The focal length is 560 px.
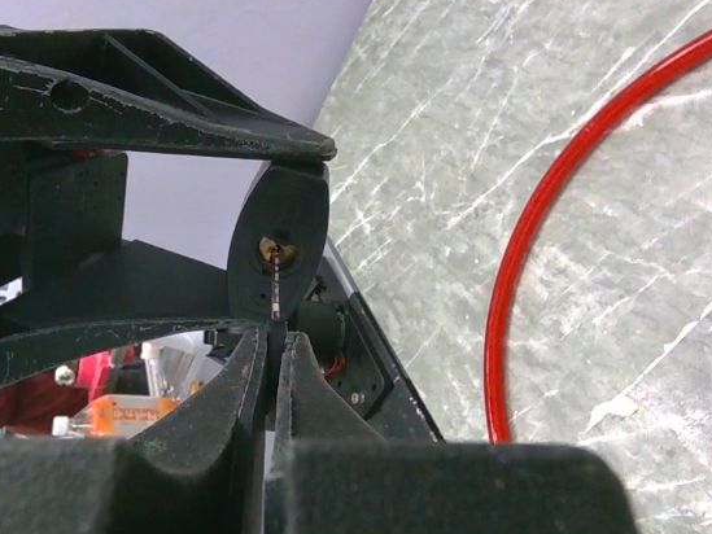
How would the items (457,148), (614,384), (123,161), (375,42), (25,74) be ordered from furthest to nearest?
(375,42), (457,148), (614,384), (123,161), (25,74)

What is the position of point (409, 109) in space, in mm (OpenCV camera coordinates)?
(51, -155, 564)

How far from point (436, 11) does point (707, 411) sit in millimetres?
420

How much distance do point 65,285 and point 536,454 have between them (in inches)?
7.51

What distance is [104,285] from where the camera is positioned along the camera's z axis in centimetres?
19.3

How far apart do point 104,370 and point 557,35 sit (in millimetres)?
1335

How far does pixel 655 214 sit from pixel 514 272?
0.100m

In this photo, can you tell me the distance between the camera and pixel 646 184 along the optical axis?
0.353 meters

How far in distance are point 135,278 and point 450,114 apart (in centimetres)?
37.6

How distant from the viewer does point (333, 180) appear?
66.0 centimetres

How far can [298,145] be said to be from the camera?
0.172m

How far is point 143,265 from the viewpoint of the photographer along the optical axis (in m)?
0.210

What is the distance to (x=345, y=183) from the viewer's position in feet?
2.088

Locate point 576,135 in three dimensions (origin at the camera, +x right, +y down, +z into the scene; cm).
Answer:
(14.4, -8.7, 38.8)

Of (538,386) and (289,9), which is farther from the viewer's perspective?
(289,9)

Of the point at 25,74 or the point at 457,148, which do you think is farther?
the point at 457,148

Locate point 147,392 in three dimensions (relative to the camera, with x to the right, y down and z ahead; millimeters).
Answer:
(-499, 298, 1296)

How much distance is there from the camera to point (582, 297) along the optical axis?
37.4 centimetres

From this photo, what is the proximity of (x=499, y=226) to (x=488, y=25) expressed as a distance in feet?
0.593

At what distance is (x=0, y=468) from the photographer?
0.099ft

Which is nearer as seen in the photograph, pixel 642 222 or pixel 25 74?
pixel 25 74

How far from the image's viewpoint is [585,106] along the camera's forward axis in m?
0.397

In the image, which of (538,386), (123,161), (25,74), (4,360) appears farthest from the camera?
(538,386)
